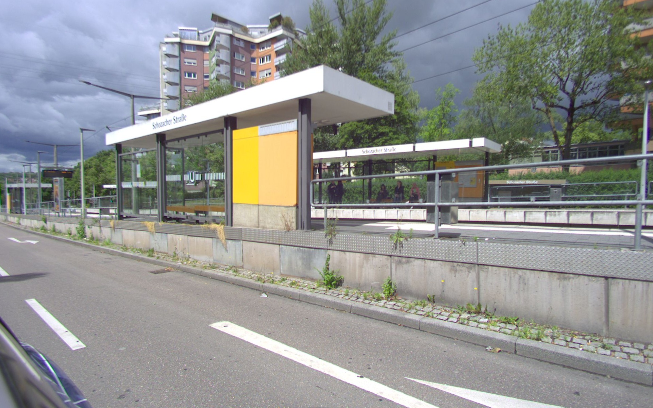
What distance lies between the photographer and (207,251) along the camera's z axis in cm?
818

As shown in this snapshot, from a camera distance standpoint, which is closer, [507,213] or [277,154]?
[277,154]

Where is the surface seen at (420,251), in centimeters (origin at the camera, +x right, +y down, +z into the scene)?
(133, 63, 453)

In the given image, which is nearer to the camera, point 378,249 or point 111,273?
point 378,249

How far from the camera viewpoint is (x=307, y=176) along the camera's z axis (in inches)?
237

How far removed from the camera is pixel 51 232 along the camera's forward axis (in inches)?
741

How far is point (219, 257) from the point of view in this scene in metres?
7.80

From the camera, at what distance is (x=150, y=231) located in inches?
397

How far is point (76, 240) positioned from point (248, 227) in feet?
39.1

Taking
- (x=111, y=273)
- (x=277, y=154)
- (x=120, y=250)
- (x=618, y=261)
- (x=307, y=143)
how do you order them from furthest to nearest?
(x=120, y=250), (x=111, y=273), (x=277, y=154), (x=307, y=143), (x=618, y=261)

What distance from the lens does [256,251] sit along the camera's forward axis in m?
6.97

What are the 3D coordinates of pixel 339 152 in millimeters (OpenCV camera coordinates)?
(923, -2408, 16806)

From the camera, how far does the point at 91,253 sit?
1135 centimetres

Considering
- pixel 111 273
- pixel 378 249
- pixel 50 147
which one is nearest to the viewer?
pixel 378 249

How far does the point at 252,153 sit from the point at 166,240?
4417 mm

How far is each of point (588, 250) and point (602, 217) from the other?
28.9 ft

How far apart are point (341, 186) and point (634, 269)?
16.0 metres

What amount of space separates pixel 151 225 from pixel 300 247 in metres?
6.33

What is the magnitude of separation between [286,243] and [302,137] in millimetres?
1888

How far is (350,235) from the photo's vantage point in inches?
209

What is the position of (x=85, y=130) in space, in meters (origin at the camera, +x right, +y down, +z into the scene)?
(-10.86, -3.22, 15.59)

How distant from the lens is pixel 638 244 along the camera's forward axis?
3.41 meters

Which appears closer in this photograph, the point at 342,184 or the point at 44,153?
the point at 342,184
